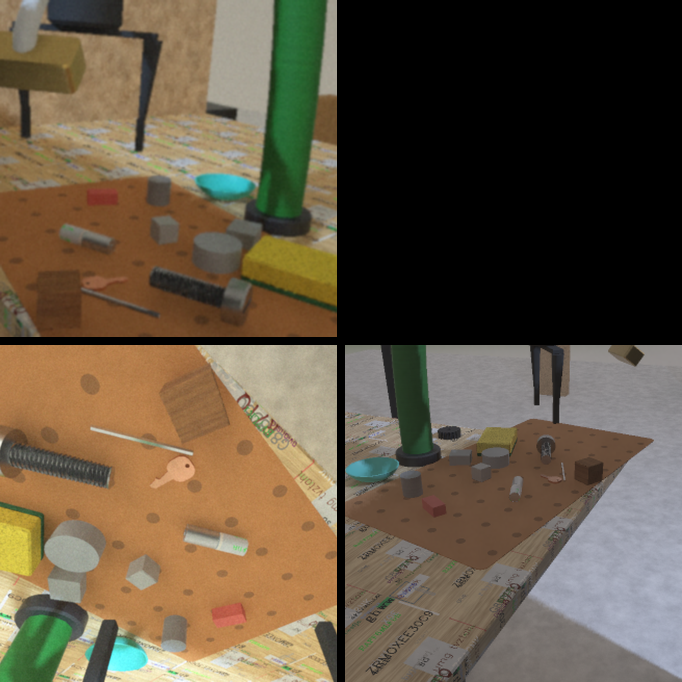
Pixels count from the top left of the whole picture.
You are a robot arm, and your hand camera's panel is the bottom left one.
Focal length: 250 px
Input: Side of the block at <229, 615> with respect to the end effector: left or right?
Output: Right, that's it.
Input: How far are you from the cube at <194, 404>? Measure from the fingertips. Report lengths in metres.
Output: It measures 0.129 meters.
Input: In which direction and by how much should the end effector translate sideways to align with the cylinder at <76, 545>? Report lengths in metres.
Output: From here, 0.129 meters left.
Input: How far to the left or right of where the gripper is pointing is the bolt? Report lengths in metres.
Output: That's 0.147 meters left.
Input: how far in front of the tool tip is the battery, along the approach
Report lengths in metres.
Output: Looks like 0.114 meters.
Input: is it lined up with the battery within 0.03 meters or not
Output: no
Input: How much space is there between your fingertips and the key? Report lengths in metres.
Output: My estimate: 0.132 meters.
